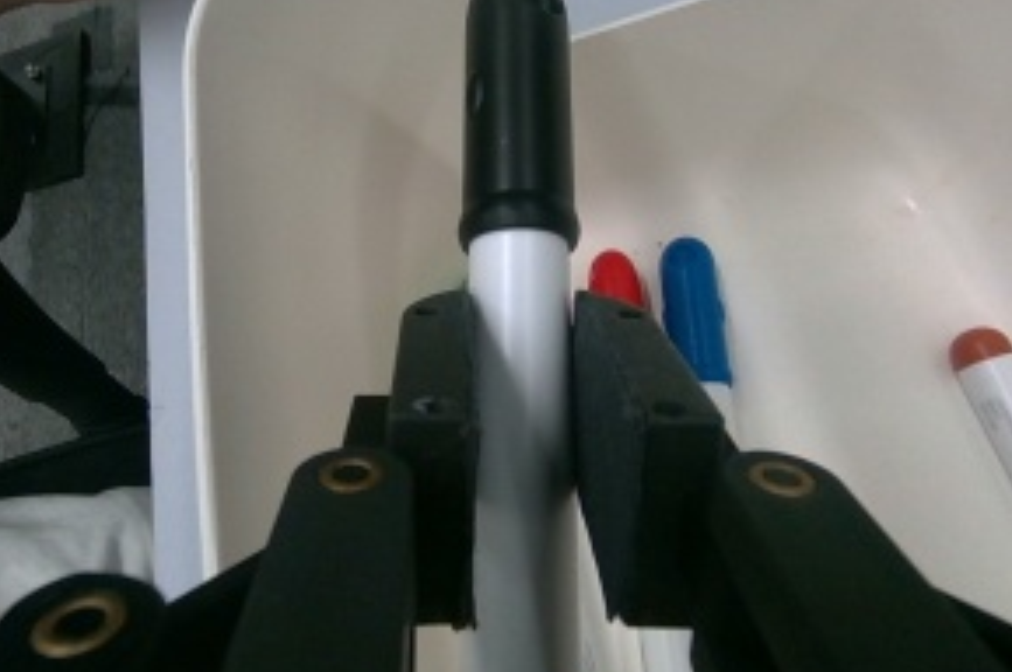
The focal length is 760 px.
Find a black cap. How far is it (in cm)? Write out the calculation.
Pixel: (516, 103)
Endpoints: (467, 108), (569, 108)
Size in the image = 569 - 467 = 102 px
Physical size ~ 1.5 cm
Depth = focal length * physical size / size in the image = 760 * 1.5 / 102 = 11.2 cm
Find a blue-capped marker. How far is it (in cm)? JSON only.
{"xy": [695, 306], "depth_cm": 21.9}
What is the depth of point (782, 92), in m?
0.212
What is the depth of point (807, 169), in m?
0.231
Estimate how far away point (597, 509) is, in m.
0.085
